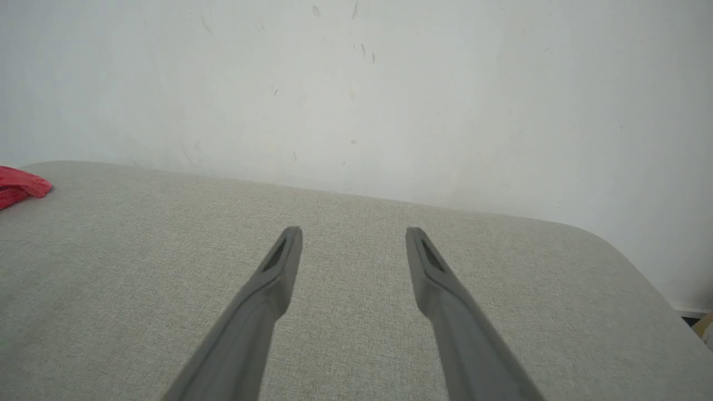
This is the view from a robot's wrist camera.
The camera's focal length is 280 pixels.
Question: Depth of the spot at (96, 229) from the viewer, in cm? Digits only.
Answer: 32.2

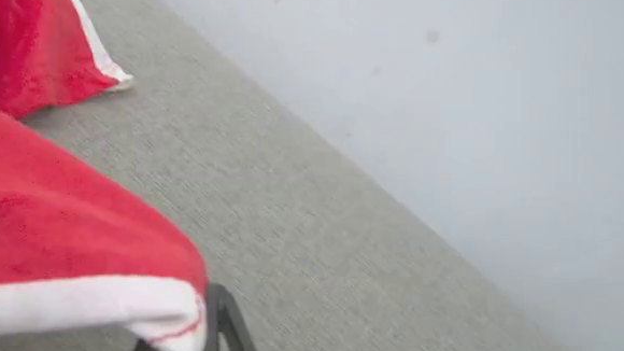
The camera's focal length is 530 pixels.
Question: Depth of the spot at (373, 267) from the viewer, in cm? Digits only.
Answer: 30.2

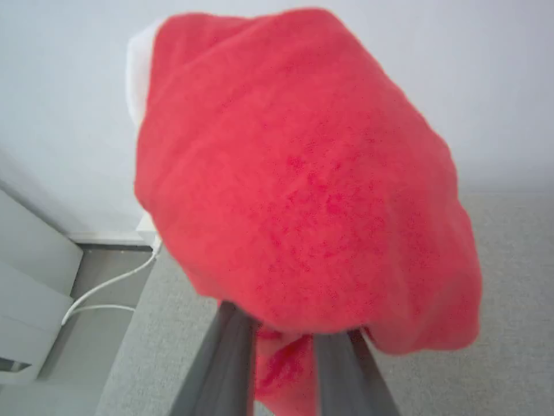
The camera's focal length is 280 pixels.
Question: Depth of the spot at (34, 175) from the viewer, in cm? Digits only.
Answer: 59.6

